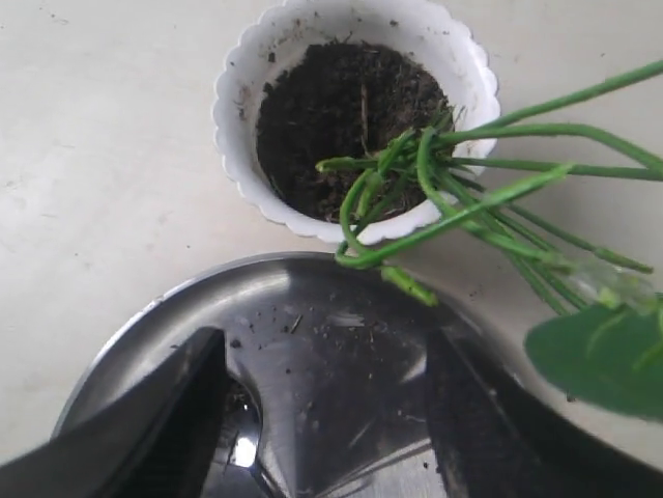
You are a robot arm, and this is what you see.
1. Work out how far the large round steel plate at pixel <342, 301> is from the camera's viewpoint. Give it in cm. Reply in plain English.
The camera depth at the large round steel plate at pixel <342, 301> is 26.6 cm.
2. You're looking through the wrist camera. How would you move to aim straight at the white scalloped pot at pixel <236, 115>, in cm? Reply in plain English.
Lining up the fingers on the white scalloped pot at pixel <236, 115> means moving them 3.8 cm left and 4.1 cm up.
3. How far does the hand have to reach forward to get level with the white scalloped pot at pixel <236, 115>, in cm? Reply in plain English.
Only counting the approach direction, the white scalloped pot at pixel <236, 115> is forward of the fingertip plane by 12.0 cm.
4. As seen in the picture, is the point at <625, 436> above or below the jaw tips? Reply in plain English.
In the picture, the point at <625, 436> is below the jaw tips.
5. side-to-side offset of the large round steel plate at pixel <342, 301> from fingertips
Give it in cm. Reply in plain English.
The horizontal offset in the image from the tool tip to the large round steel plate at pixel <342, 301> is 0.9 cm right.
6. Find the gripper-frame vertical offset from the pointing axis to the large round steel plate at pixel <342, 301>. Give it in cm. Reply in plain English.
The gripper's vertical error to the large round steel plate at pixel <342, 301>, expressed in its own frame, is 5.7 cm down.
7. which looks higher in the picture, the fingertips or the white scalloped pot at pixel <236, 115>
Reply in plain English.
In the picture, the white scalloped pot at pixel <236, 115> appears higher than the fingertips.
